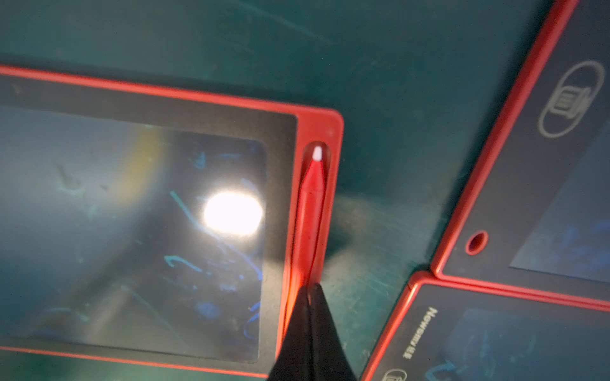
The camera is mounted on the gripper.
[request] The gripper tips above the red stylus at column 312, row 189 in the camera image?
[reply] no
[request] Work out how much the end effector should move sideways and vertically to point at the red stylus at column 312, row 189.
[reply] left: 0.2 centimetres and up: 5.1 centimetres
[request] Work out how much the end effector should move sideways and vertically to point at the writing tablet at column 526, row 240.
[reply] right: 8.5 centimetres and up: 2.9 centimetres
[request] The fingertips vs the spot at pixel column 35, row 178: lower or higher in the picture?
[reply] lower
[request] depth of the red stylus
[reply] 7.5 centimetres
